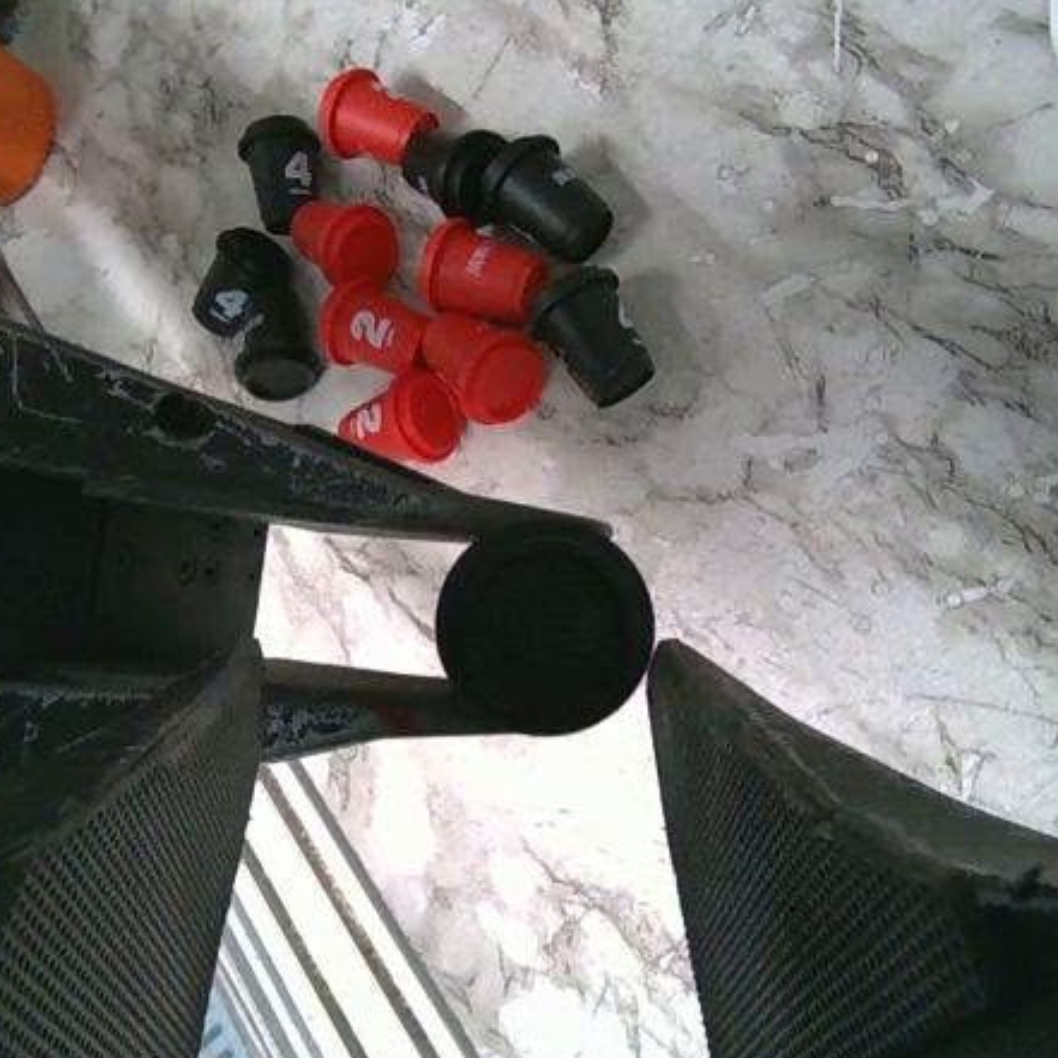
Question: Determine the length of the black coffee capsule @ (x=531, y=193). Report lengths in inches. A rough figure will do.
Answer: Around 2in.

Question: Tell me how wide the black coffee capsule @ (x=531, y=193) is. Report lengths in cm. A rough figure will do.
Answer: Around 3cm.

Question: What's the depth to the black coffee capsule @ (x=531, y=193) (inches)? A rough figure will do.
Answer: Around 13in.

